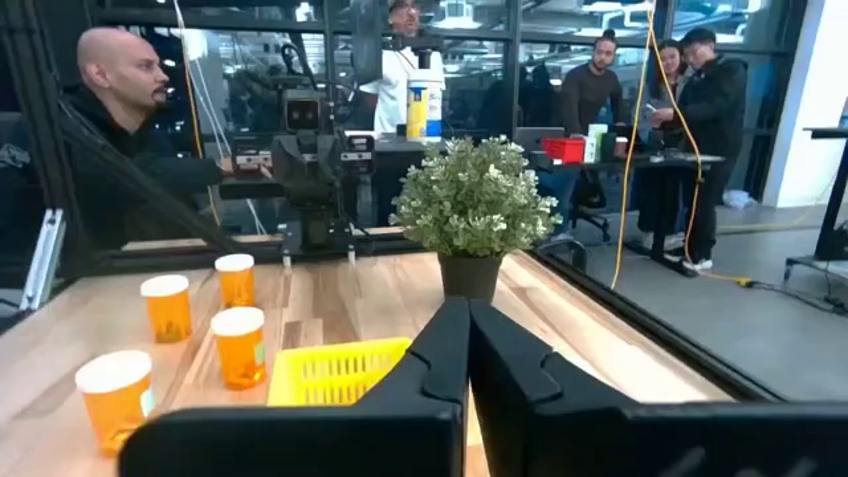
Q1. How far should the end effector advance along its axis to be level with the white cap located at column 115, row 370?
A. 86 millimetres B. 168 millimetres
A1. B

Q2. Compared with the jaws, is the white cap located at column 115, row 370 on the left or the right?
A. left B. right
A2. A

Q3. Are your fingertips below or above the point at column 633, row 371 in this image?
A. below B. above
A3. B

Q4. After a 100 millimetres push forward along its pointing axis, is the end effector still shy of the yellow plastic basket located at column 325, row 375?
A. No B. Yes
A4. B

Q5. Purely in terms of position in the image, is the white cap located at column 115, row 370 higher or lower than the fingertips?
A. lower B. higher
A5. A

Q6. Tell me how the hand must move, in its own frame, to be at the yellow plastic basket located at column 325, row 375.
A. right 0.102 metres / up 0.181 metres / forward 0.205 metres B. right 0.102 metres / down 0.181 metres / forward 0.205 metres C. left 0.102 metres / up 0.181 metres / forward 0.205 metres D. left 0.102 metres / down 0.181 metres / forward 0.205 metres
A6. D

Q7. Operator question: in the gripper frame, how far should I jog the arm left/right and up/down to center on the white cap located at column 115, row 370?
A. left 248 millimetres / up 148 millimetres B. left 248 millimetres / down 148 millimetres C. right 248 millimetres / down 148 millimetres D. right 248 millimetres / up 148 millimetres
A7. B

